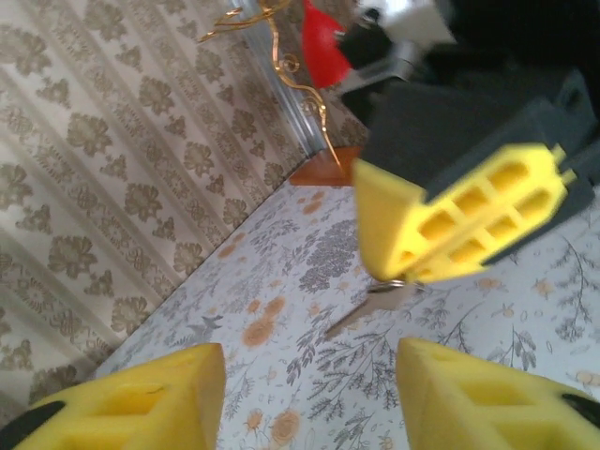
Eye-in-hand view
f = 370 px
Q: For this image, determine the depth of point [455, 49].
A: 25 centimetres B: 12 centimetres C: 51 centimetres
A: B
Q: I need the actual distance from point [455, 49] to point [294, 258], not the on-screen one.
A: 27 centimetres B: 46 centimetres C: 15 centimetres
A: B
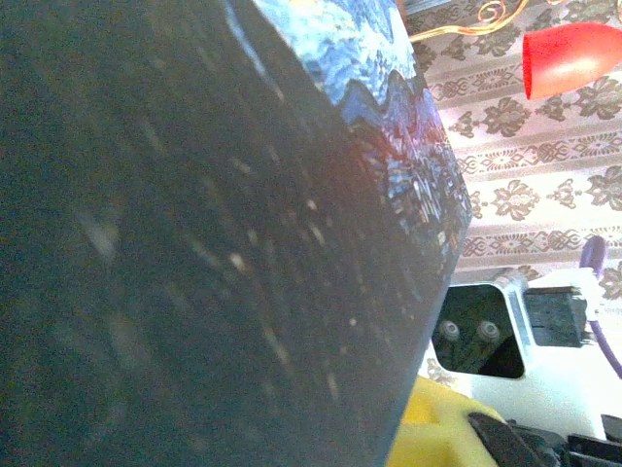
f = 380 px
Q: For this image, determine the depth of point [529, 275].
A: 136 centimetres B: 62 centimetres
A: B
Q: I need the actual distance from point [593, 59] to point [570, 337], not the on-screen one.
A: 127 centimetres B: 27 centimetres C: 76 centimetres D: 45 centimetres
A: D
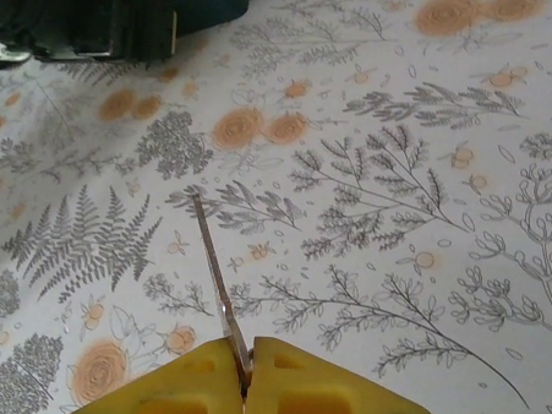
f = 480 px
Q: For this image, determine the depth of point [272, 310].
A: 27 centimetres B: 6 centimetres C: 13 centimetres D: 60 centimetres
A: A
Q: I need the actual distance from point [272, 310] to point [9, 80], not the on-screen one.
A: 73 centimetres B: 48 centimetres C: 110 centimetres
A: B
